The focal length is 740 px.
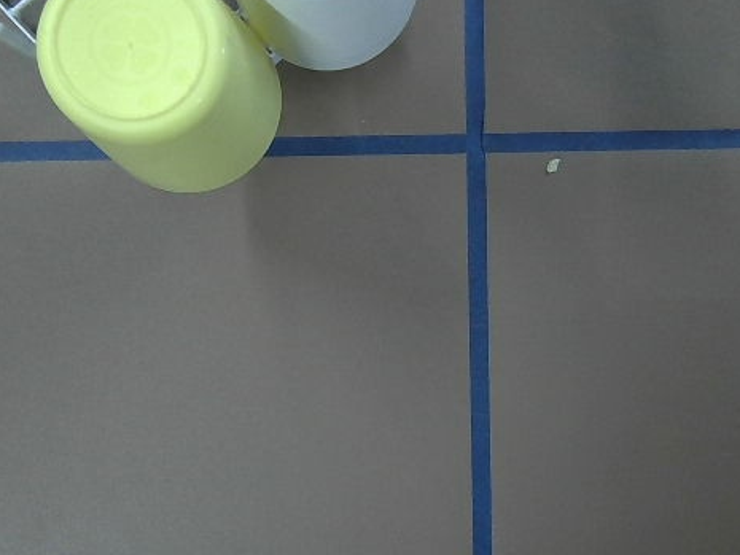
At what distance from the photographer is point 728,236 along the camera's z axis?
1.235 ft

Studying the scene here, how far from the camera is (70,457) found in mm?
378

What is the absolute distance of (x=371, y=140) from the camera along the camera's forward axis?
0.374 m

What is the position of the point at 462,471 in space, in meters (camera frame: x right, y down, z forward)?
(0.047, 0.100, 0.380)

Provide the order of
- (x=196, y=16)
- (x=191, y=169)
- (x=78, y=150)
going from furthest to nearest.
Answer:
1. (x=78, y=150)
2. (x=191, y=169)
3. (x=196, y=16)

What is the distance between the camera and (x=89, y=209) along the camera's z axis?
37.3cm

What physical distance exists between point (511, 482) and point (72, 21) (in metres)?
0.292

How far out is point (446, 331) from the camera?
0.377 m

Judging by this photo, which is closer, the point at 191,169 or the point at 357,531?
the point at 191,169

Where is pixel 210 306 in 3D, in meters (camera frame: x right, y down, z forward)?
(-0.080, 0.015, 0.376)

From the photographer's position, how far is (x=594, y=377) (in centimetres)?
37.9

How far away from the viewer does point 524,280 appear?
37.7cm

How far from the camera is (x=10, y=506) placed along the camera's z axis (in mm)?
379

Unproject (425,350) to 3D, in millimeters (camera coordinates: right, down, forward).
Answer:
(28, 37, 377)

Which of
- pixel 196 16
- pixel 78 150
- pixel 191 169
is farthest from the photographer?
pixel 78 150

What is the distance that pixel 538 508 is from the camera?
0.381 meters

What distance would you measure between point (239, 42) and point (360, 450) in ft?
0.725

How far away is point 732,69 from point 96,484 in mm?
386

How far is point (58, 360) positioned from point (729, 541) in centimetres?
35.8

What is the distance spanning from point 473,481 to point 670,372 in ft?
0.380

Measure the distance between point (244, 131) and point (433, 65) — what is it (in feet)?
0.485

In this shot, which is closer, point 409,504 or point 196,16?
point 196,16

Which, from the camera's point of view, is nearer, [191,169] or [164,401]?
[191,169]
